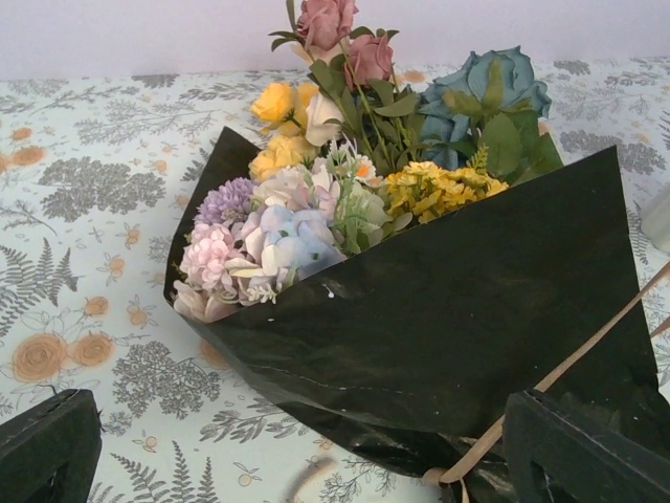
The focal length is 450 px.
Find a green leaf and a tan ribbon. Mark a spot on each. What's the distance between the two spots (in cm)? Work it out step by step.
Green leaf: at (500, 140), depth ≈ 35.6 cm
Tan ribbon: at (442, 476), depth ≈ 29.9 cm
Offset across the image ≈ 24.5 cm
Depth offset = 35.6 - 29.9 = 5.7 cm
Distance = √(offset across the image² + depth offset²) = √(24.5² + 5.7²) = 25.2 cm
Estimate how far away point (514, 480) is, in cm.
9.1
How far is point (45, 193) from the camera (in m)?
0.45
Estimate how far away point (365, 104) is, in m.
0.36
